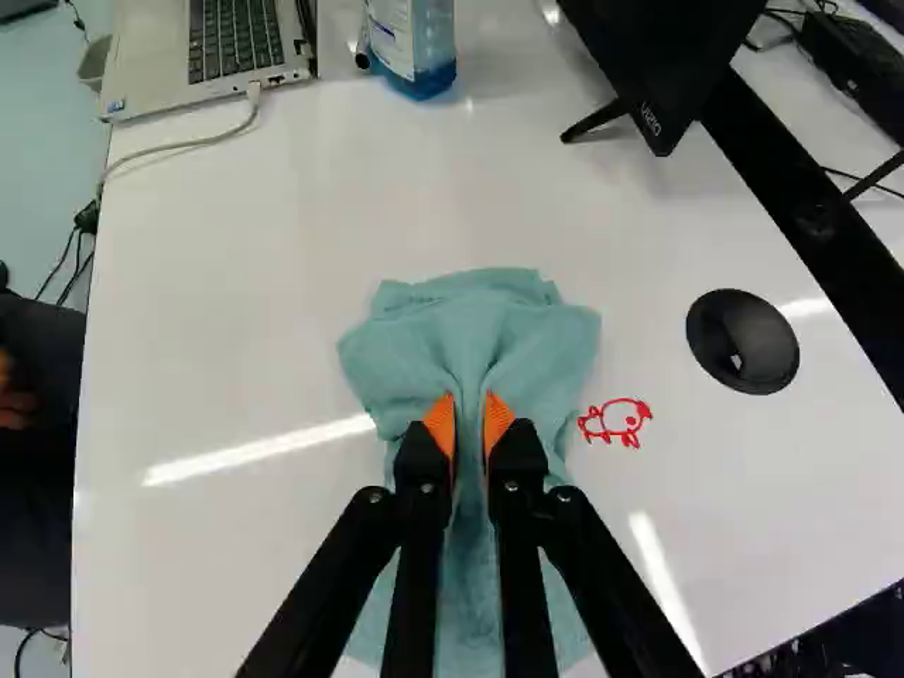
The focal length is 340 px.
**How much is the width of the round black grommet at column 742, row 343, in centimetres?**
9.1

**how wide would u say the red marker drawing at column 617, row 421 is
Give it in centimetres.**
4.4

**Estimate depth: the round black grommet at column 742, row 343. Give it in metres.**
0.263

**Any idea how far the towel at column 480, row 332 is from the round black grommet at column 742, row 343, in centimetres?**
21.7

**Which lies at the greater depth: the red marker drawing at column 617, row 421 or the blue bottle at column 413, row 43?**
blue bottle

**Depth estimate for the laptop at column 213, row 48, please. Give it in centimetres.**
36.2

